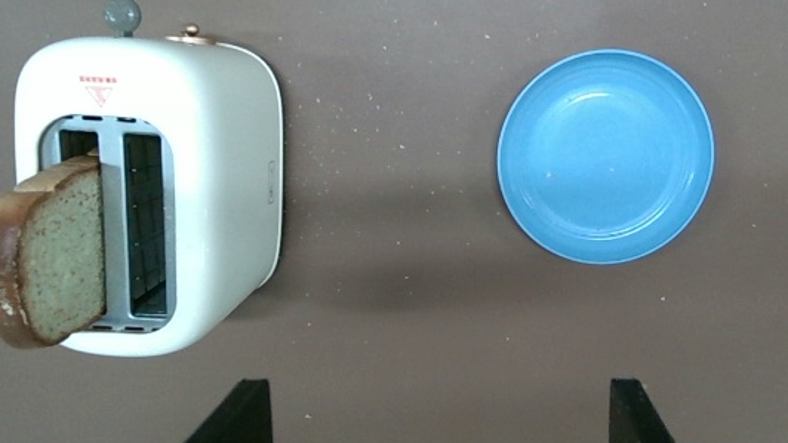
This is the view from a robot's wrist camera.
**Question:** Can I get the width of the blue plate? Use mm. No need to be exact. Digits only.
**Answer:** 200

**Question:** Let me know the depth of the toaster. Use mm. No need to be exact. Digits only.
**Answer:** 387

